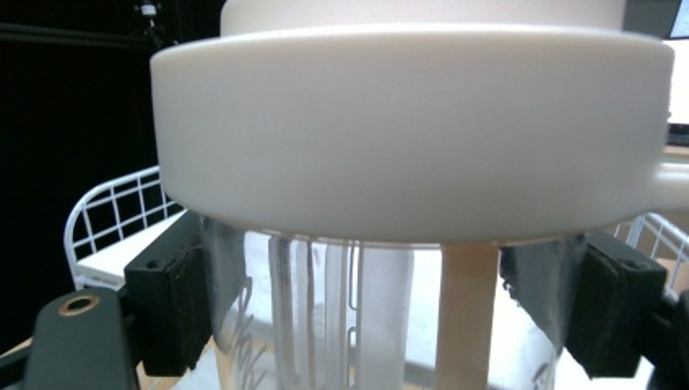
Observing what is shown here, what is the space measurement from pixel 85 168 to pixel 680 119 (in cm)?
240.1

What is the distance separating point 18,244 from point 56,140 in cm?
29.4

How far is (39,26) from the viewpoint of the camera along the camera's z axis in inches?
36.49

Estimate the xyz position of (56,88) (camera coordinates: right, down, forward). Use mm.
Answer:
(-799, -295, 973)

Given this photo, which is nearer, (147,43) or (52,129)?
(52,129)

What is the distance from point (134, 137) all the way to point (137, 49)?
0.298 metres

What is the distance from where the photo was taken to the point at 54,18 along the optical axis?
3.156 feet

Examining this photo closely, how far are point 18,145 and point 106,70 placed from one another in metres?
0.349

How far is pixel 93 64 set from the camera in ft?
3.497

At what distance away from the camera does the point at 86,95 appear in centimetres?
105.8

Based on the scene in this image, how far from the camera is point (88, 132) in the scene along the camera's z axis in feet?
3.522

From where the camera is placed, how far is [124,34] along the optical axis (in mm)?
1161

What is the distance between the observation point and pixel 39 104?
938 mm

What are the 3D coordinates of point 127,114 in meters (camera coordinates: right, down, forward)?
(-0.737, -0.273, 1.196)

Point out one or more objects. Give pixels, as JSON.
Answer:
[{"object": "jar", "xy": [407, 147]}, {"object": "basket", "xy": [114, 208]}]

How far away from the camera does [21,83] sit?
0.895 metres
